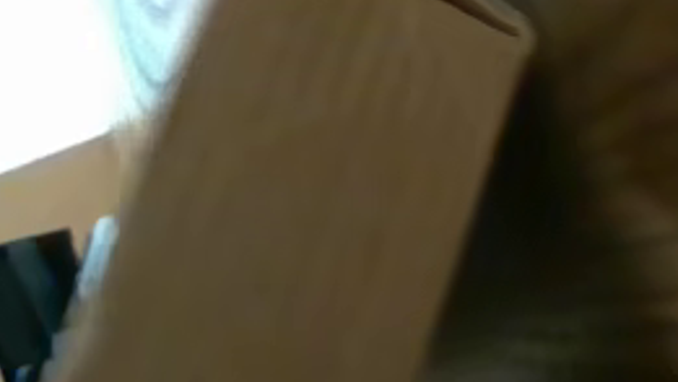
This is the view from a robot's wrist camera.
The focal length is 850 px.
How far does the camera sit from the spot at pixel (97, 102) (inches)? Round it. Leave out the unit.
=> 37
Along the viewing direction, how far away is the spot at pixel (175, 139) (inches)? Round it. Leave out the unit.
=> 3
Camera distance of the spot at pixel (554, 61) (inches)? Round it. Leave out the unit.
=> 4
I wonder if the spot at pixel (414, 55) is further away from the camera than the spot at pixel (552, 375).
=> No
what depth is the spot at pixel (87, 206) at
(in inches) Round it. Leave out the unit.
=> 43
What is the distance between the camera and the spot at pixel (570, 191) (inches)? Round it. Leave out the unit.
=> 5
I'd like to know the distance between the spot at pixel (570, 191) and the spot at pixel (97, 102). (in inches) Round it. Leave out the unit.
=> 35
